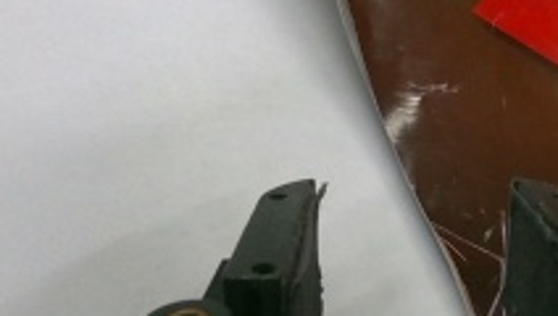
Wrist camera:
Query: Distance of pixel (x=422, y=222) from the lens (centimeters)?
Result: Approximately 15.9 cm.
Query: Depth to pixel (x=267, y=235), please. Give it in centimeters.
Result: 8.4 cm or so.
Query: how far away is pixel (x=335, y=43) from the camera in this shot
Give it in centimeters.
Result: 19.4 cm, roughly.
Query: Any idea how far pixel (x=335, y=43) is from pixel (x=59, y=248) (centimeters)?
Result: approx 10.6 cm
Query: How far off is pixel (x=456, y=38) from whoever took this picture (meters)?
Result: It's roughly 0.167 m from the lens.
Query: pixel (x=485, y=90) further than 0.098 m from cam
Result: yes
